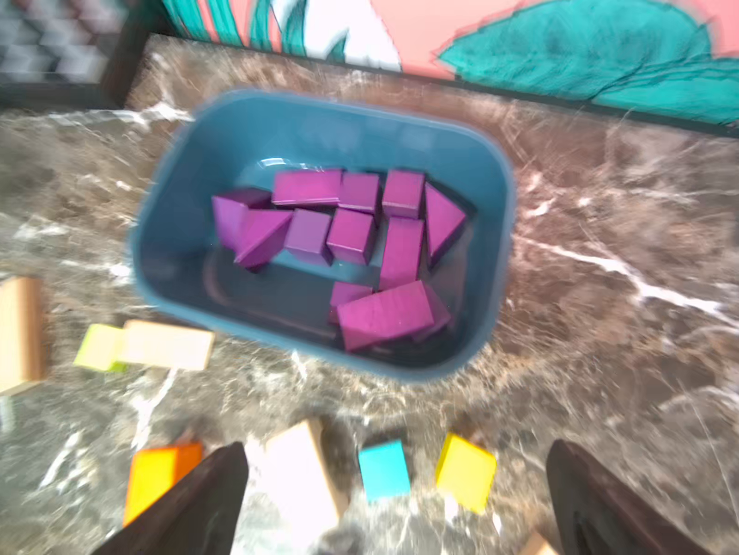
<question>Estimate the distance from the camera to the spot at pixel x=528, y=369. Round it. Reply in plain English.</question>
<answer>22cm, roughly.</answer>
<question>Could you check which is nearer to the camera, the spot at pixel x=358, y=159 or the spot at pixel x=171, y=120? Reply in plain English.</question>
<answer>I'd say the spot at pixel x=358, y=159.</answer>
<question>please estimate depth for the spot at pixel x=458, y=204
Round it. Reply in plain English.</question>
<answer>Approximately 25cm.</answer>
<question>Estimate how far from the lens the spot at pixel x=331, y=280 is. Round it. Reply in plain English.</question>
<answer>Looks like 26cm.</answer>
<question>Camera-to-spot at pixel x=203, y=451 range? Round it. Reply in plain English.</question>
<answer>24cm.</answer>
<question>how far apart the spot at pixel x=331, y=280 and the spot at pixel x=561, y=477
Round it. Reply in plain English.</question>
<answer>approx 20cm</answer>
